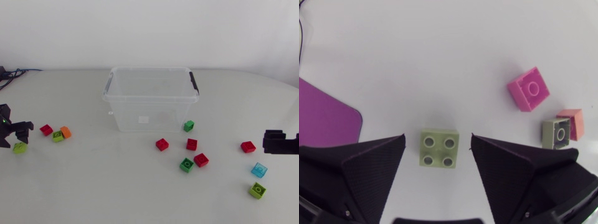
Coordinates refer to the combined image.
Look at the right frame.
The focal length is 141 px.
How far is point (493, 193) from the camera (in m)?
0.064
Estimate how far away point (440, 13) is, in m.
0.138
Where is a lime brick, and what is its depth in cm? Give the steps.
Location: (439, 148)
Edge pixels: (420, 146), (458, 149)
Span in pixels = sqrt((458 - 420)^2 + (149 - 146)^2) = 38 px
Real span ≈ 3.1 cm
Distance from the camera = focal length * real span / span in pixels = 141 * 3.1 / 38 = 11.5 cm
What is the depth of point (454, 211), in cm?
12.6
